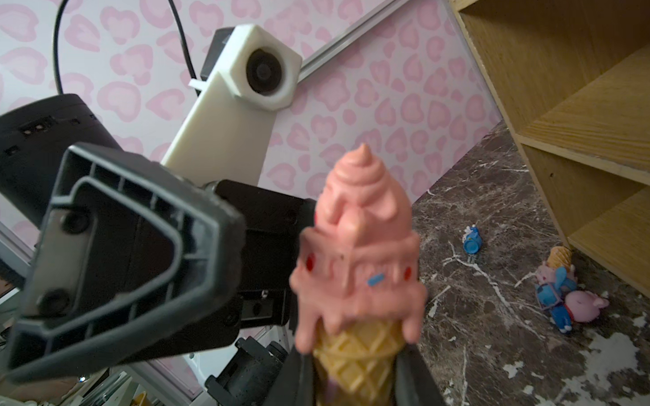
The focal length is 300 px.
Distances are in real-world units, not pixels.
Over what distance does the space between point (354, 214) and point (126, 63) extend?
694 mm

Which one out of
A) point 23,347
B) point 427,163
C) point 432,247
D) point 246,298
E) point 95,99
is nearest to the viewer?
point 23,347

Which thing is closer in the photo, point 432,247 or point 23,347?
point 23,347

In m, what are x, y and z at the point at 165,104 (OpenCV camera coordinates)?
(-0.315, -0.187, 0.620)

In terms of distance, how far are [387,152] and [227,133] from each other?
24.95 inches

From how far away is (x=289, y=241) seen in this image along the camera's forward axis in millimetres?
174

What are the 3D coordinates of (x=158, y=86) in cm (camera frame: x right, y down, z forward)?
(-32.6, -21.8, 61.1)

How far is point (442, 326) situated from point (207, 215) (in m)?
0.42

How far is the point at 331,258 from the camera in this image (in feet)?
0.25

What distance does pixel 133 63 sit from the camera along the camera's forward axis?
1.953 ft

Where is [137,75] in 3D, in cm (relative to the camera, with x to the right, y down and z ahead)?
(-35.9, -23.3, 60.0)

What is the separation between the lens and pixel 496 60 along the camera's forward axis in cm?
28.9

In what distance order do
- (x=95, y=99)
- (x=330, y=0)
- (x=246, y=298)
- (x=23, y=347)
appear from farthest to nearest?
(x=330, y=0) > (x=95, y=99) > (x=246, y=298) > (x=23, y=347)

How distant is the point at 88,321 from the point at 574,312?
387mm

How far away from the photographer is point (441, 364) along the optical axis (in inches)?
14.81

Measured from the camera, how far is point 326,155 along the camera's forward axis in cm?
70.9

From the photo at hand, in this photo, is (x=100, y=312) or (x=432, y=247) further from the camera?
(x=432, y=247)

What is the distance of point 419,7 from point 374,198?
0.80 meters

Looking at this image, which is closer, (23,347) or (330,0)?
(23,347)

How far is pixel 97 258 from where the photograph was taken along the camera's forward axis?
0.332 feet

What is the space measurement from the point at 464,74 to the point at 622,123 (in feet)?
1.99

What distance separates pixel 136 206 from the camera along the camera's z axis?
8.4 centimetres

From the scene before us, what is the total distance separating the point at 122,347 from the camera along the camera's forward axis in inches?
3.23
